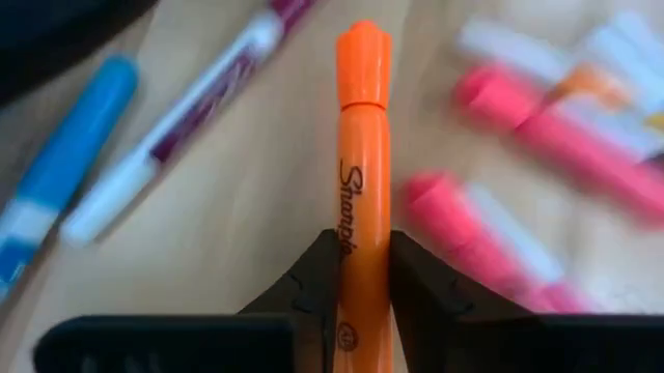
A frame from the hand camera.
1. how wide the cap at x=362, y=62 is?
I'd put it at 1.6 centimeters.
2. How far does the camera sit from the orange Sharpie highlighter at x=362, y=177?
Close to 9.7 centimeters.
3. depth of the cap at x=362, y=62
It's roughly 10.1 centimeters from the lens.
